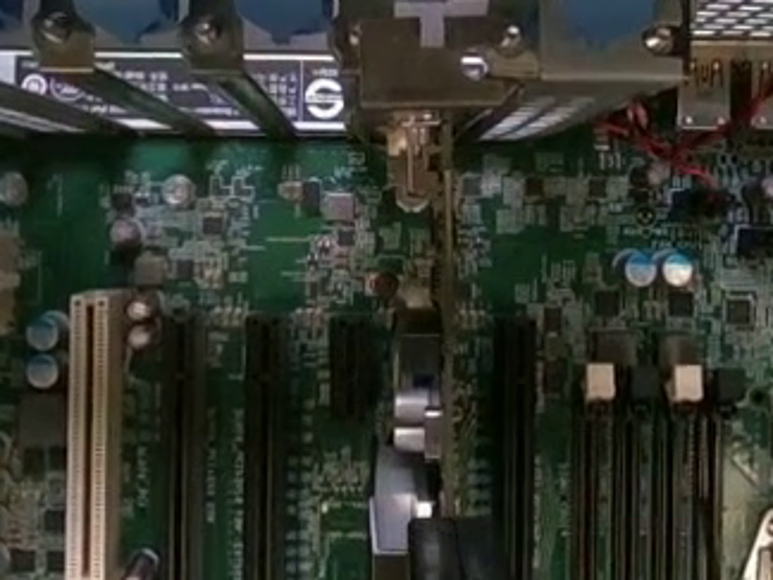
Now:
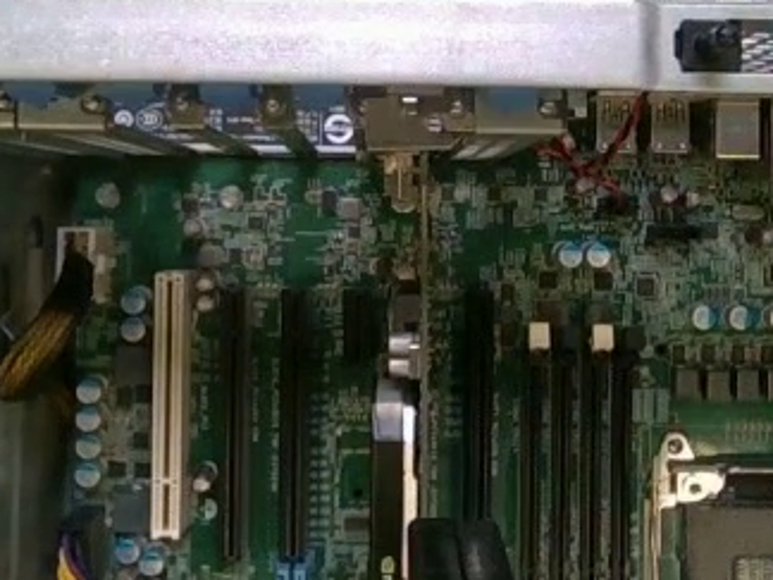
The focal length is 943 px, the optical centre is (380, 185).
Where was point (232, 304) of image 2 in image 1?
[178, 336]
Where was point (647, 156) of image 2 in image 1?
[741, 136]
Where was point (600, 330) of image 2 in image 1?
[684, 374]
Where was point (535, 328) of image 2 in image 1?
[595, 371]
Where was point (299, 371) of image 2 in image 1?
[270, 426]
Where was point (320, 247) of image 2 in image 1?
[300, 258]
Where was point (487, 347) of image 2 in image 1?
[526, 393]
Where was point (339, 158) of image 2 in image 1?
[326, 138]
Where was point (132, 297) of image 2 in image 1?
[42, 327]
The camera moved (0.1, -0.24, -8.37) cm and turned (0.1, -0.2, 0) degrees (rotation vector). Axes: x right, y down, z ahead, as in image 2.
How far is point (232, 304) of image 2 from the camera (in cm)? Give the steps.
Match in image 1: (178, 336)
Lens distortion: small
With the camera's turn undone = (178, 336) rotated by (-0.1, 0.2, 0) degrees = (181, 338)
Parallax in x = 181 − 232 = -51 px
Pixels from centre = 181 − 380 = -199 px
Depth = (focal length × move right − pixels from centre × move ahead) ÷ parallax = (943 × 0.1 − (-199) × (-8.37)) ÷ (-51) = (94.3 − 1665.63) ÷ (-51) = -1571.33 ÷ (-51) = 30.8 cm
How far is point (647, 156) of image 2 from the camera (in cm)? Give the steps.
Match in image 1: (741, 136)
Lens distortion: small
With the camera's turn undone = (741, 136) rotated by (-0.1, 0.2, 0) degrees = (745, 138)
Parallax in x = 745 − 647 = 98 px
Pixels from centre = 745 − 380 = 365 px
Depth = (focal length × move right − pixels from centre × move ahead) ÷ parallax = (943 × 0.1 − 365 × (-8.37)) ÷ 98 = (94.3 − (-3055.05)) ÷ 98 = 3149.35 ÷ 98 = 32.1 cm
